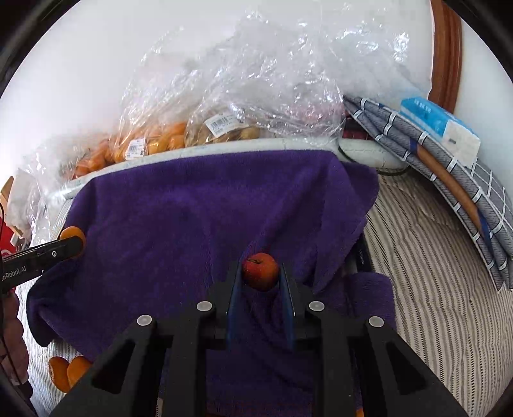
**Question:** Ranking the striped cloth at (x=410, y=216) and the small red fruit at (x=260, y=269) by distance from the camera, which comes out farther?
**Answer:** That would be the striped cloth.

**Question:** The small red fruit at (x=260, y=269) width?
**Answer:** Somewhere near 0.8 inches.

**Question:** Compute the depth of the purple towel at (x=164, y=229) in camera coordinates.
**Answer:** About 6.9 inches.

